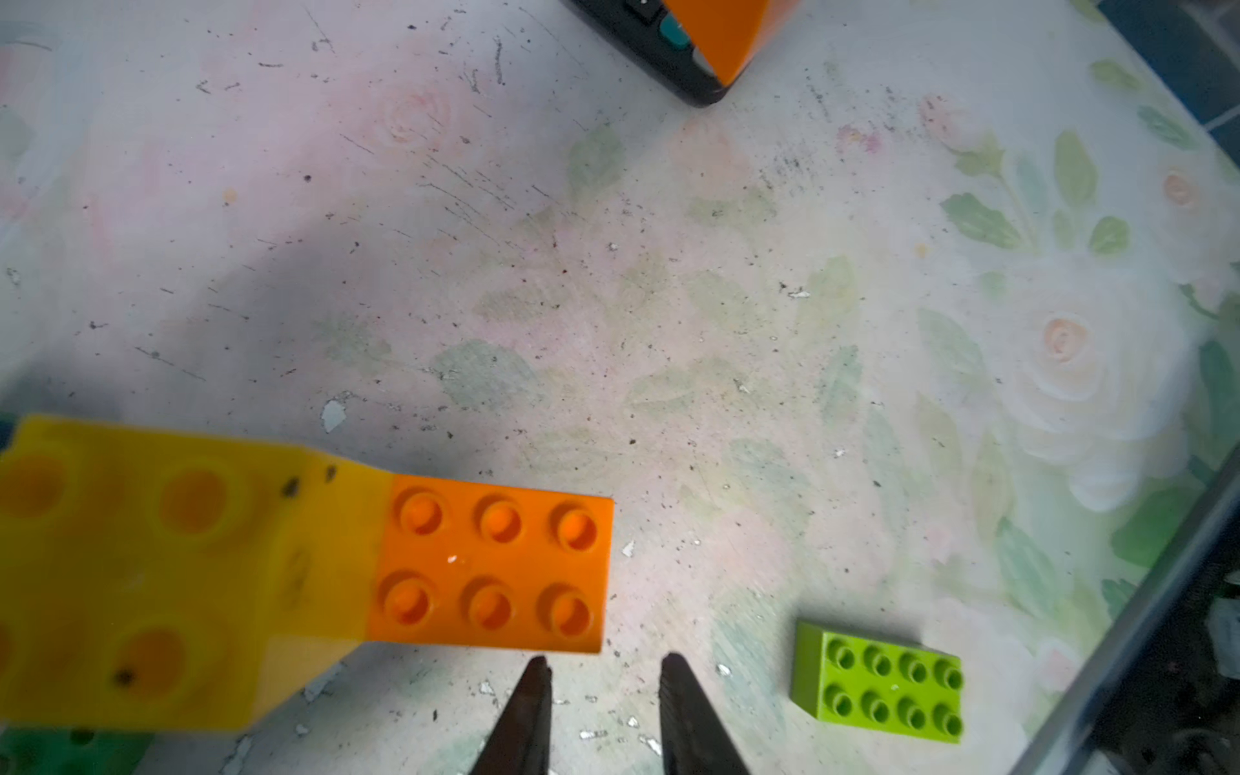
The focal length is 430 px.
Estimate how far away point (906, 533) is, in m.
0.207
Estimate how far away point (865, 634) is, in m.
0.195
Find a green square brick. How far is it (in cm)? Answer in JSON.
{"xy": [872, 684], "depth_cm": 17.3}
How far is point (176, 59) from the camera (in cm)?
19.9
